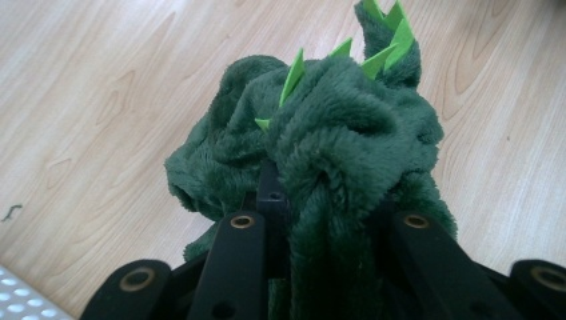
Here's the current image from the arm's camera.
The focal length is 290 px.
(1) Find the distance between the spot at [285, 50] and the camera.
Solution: Close to 0.270 m.
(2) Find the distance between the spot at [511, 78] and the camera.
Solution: Close to 0.251 m.
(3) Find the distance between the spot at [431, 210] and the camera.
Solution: Close to 0.090 m.
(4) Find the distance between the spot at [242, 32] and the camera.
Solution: Close to 0.276 m.
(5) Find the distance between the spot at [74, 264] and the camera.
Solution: Close to 0.239 m.
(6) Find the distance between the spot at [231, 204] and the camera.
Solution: Close to 0.115 m.
